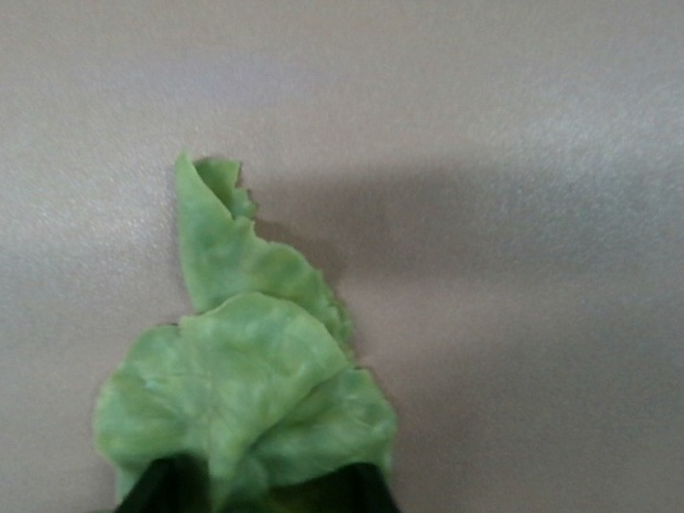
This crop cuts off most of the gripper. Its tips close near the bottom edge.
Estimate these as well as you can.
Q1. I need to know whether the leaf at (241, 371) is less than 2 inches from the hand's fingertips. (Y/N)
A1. N

